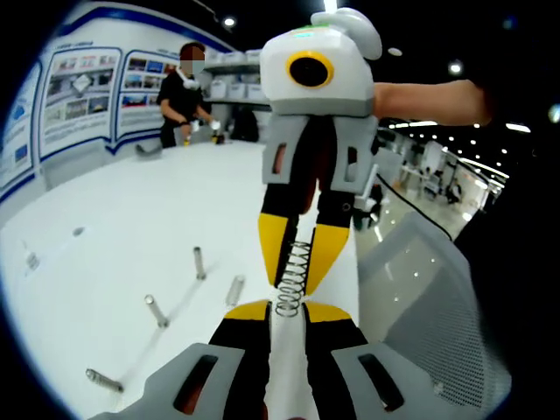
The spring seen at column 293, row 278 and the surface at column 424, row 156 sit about 6.4 metres from each other.
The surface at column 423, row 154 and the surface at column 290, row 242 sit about 6.4 metres from each other.
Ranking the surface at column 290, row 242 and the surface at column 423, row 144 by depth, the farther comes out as the surface at column 423, row 144.
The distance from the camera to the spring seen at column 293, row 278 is 0.1 metres.
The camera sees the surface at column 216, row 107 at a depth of 2.6 metres.
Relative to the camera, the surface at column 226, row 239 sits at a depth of 0.4 metres.
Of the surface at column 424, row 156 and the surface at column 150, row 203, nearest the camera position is the surface at column 150, row 203.
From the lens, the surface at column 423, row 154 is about 4.4 metres away.
